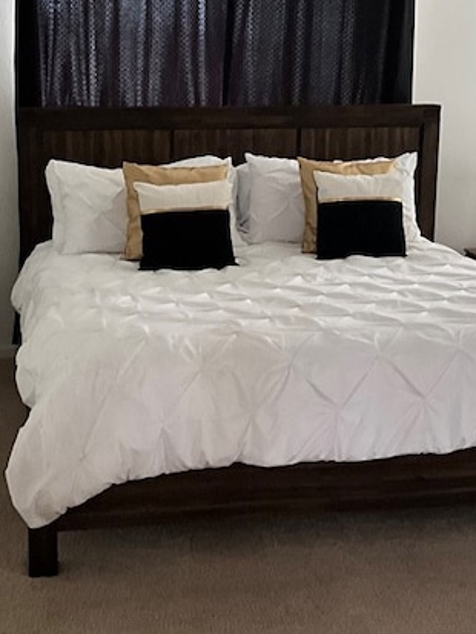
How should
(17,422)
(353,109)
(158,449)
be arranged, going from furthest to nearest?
(353,109) > (17,422) > (158,449)

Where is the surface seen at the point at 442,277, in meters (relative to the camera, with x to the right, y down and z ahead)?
(0.84, -0.17, 4.53)

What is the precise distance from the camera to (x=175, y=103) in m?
5.44

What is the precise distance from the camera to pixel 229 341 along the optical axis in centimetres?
355

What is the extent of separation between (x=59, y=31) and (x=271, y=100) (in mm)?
1129

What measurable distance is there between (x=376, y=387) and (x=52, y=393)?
1026mm

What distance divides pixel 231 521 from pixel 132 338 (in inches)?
26.8

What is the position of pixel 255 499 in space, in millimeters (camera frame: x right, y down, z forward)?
(54, 583, 3562)

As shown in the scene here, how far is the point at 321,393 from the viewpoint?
350cm

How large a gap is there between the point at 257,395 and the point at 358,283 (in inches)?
44.2

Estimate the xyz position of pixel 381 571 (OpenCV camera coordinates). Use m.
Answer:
(0.45, 0.81, 3.57)

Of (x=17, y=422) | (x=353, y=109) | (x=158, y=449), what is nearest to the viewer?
(x=158, y=449)

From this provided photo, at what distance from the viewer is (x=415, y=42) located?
5.78 metres

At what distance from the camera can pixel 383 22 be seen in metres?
5.62

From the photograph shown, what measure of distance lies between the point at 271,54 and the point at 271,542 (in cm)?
275

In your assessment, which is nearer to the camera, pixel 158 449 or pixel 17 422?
pixel 158 449

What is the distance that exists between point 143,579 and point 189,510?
255 mm

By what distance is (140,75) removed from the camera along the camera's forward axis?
5.37 meters

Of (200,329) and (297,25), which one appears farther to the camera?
(297,25)

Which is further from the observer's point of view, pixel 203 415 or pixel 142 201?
pixel 142 201

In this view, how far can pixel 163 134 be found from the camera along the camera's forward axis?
17.6 feet

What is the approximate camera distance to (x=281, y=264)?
4.71 m

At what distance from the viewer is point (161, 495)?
11.4 feet
